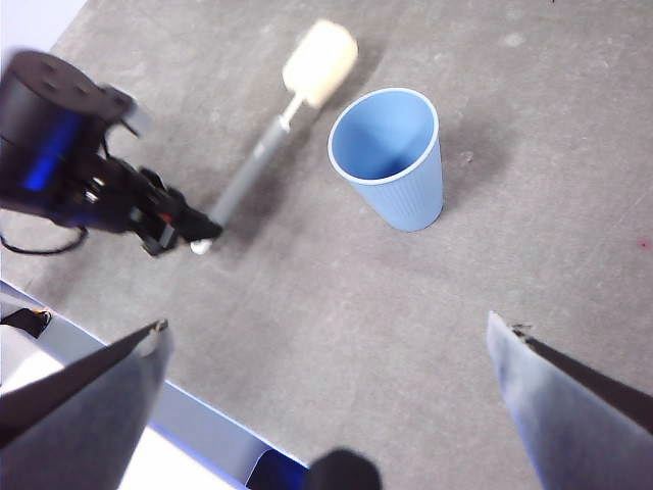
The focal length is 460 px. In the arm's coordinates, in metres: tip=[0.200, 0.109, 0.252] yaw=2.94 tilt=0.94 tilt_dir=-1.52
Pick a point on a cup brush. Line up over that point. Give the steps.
Cup brush: pixel (270, 138)
Going straight down, the gripper lands at: (438, 441)
Error right in the picture ~ -0.141 m
Error up in the picture ~ 0.301 m
Picture right, in the arm's axes = (cos(yaw), sin(yaw)) = (cos(2.94), sin(2.94)) = (-0.980, 0.200)
Picture up, in the arm's axes = (-sin(yaw), cos(yaw)) = (-0.200, -0.980)
Move = error right * picture right + error up * picture up = -0.141 * (-0.980, 0.200) + 0.301 * (-0.200, -0.980) = (0.078, -0.323) m
New position = tip + move = (0.200, 0.109) + (0.078, -0.323) = (0.278, -0.214) m
Length of the move = sqrt(0.078**2 + (-0.323)**2) = 0.332 m
Already lined up (within 0.02 m)? 0.332 >= 0.02, so no
